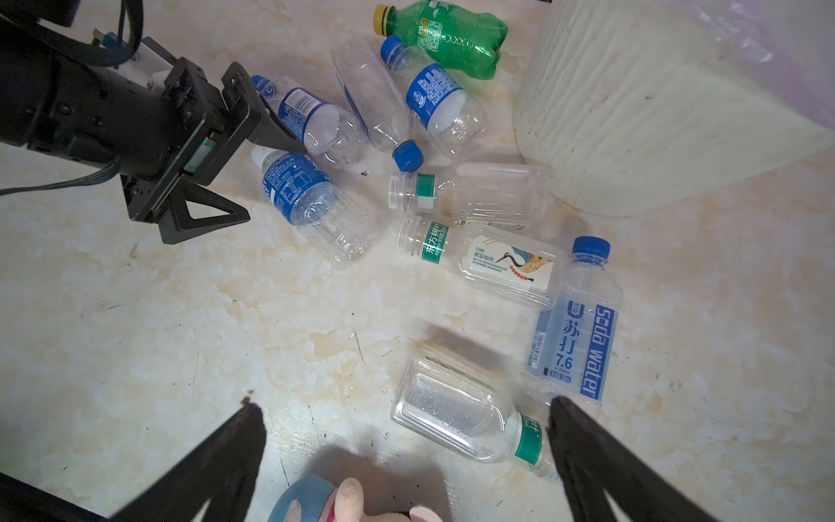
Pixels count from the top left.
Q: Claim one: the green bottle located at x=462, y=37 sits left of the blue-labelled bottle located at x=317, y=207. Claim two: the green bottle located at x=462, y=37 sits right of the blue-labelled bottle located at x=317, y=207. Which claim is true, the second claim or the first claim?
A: The second claim.
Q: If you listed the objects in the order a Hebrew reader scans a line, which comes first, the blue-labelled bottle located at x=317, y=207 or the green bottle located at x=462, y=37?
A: The green bottle.
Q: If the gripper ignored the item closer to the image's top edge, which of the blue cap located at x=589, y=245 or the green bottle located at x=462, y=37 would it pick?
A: The blue cap.
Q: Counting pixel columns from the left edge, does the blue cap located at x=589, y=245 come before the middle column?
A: No.
